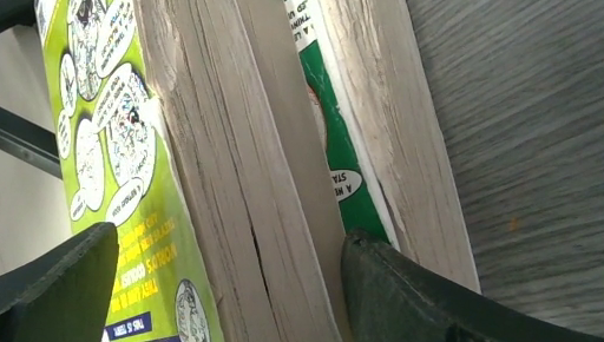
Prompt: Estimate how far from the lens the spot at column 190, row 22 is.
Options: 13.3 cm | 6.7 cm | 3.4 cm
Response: 13.3 cm

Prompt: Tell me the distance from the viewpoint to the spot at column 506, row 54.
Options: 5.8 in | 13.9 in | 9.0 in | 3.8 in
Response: 5.8 in

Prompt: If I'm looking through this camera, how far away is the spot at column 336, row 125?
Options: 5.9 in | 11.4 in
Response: 5.9 in

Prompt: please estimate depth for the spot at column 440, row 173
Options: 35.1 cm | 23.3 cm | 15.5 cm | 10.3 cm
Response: 15.5 cm

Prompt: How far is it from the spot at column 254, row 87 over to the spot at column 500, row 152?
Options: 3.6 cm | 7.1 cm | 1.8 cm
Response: 7.1 cm

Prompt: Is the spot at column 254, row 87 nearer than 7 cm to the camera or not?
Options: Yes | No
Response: No

